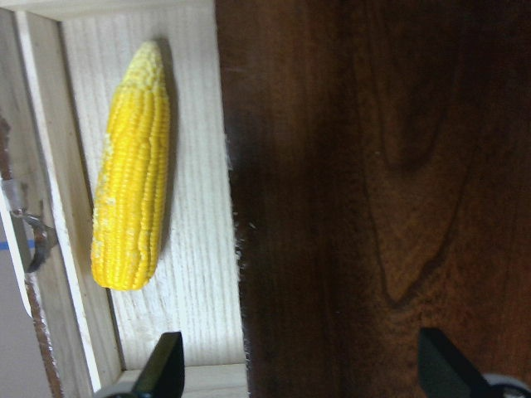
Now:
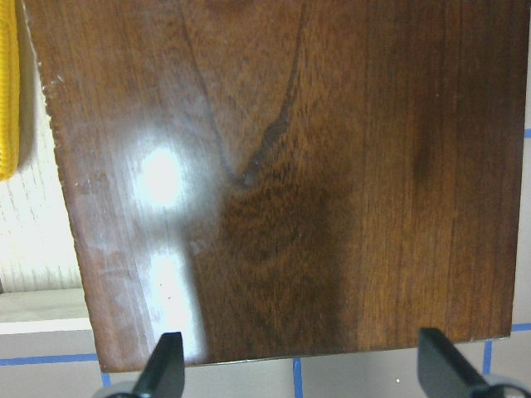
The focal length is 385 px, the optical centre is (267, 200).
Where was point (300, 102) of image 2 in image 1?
[456, 243]
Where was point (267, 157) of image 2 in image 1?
[423, 287]
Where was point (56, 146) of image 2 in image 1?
[240, 279]
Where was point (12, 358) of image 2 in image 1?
out of view
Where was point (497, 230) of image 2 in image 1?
out of view
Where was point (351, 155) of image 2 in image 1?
[494, 284]
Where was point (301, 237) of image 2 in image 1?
hidden
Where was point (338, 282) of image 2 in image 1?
hidden
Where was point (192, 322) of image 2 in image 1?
out of view
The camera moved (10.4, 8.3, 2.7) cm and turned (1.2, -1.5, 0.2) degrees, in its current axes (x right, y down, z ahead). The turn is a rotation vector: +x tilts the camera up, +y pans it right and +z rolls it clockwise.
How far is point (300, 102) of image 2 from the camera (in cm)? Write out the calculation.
Same point in image 1: (456, 243)
Lens distortion: small
Without the rotation = (456, 243) rotated by (-1.2, 1.5, -0.2) degrees = (469, 251)
Parallax in x = 469 − 300 = 169 px
Pixels from centre = 469 − 267 = 202 px
Depth = (focal length × move right − pixels from centre × move ahead) / parallax = (385 × 10.4 − 202 × 2.7) / 169 = (4004 − 545.4) / 169 = 3458.6 / 169 = 20.5 cm
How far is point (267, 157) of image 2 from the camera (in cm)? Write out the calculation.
Same point in image 1: (423, 287)
Lens distortion: small
Without the rotation = (423, 287) rotated by (-1.2, 1.5, -0.2) degrees = (436, 296)
Parallax in x = 436 − 267 = 169 px
Pixels from centre = 436 − 267 = 169 px
Depth = (focal length × move right − pixels from centre × move ahead) / parallax = (385 × 10.4 − 169 × 2.7) / 169 = (4004 − 456.3) / 169 = 3547.7 / 169 = 21.0 cm
